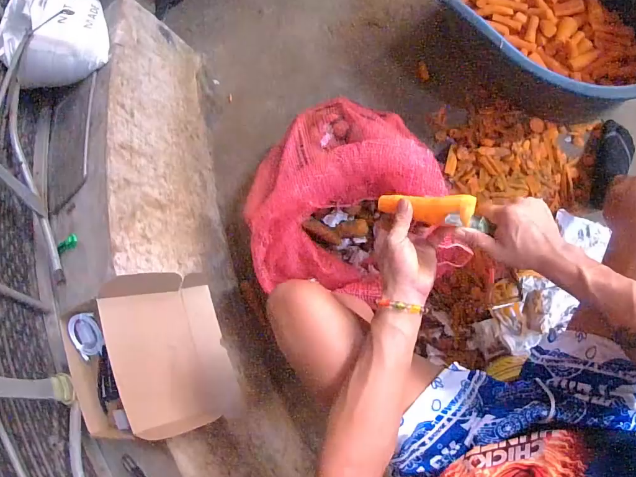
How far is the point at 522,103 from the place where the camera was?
2.719 feet

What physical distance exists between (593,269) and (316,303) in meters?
0.357

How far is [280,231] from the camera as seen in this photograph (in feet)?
2.604

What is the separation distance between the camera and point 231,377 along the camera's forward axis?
79.7 cm

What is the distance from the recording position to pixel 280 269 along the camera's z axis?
79.7 cm

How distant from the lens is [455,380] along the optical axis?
1.680ft

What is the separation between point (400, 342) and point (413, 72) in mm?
812

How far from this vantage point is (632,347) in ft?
1.011

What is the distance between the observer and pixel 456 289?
31.49 inches

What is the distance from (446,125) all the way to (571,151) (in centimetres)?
33.1

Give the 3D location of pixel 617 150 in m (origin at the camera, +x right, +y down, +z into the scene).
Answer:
(0.721, -0.225, 0.705)

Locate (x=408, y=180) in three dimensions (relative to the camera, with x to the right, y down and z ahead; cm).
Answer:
(16.5, -10.6, 67.9)

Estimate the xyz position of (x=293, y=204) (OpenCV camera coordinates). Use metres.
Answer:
(-0.052, -0.068, 0.785)

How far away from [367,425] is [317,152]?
1.811ft

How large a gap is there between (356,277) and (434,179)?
27.6 centimetres

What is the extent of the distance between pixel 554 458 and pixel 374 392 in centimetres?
23.7

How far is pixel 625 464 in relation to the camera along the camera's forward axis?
0.921ft

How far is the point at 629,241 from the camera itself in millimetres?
365
